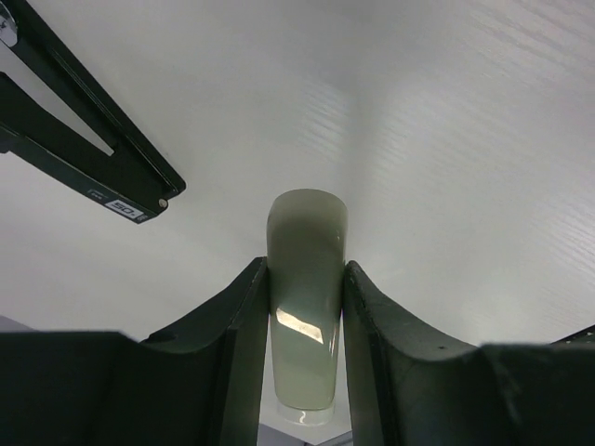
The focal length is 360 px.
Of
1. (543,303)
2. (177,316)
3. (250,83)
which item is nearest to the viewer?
(250,83)

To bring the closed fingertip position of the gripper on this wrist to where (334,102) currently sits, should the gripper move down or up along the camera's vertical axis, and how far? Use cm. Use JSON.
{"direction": "up", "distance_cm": 8.0}

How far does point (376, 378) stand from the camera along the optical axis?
7.1 centimetres

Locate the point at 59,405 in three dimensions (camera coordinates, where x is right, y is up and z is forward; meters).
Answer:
(-0.021, -0.016, 0.031)

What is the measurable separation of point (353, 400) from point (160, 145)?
193mm

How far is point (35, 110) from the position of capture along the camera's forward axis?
0.602 ft

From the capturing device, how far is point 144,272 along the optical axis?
0.349m

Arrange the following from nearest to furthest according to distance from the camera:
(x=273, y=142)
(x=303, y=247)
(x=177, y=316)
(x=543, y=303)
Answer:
1. (x=303, y=247)
2. (x=273, y=142)
3. (x=543, y=303)
4. (x=177, y=316)

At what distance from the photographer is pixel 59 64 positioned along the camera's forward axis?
19.8cm

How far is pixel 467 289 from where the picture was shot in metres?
0.251

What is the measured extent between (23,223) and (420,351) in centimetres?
40.3

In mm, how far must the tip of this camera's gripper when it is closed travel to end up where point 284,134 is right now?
88

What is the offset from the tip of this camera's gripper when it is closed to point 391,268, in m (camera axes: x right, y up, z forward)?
(0.062, -0.012, 0.106)

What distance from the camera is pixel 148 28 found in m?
0.180

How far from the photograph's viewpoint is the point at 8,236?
36.9cm

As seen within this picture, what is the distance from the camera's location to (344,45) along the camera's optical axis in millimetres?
163

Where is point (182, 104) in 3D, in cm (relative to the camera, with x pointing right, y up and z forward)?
(-6.8, 6.8, 20.6)

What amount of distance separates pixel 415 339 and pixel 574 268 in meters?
0.201

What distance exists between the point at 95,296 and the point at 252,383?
38.6 centimetres

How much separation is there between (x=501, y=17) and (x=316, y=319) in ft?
0.450

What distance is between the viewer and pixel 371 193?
215mm

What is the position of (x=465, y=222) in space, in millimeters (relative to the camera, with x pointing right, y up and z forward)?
(96, 1, 212)

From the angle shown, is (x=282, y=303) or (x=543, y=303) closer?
(x=282, y=303)

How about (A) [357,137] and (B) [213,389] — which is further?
(A) [357,137]

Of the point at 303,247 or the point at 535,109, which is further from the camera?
the point at 535,109

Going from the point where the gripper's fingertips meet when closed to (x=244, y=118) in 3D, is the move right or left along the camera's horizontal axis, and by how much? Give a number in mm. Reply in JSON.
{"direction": "left", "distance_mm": 33}

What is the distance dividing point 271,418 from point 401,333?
559 mm
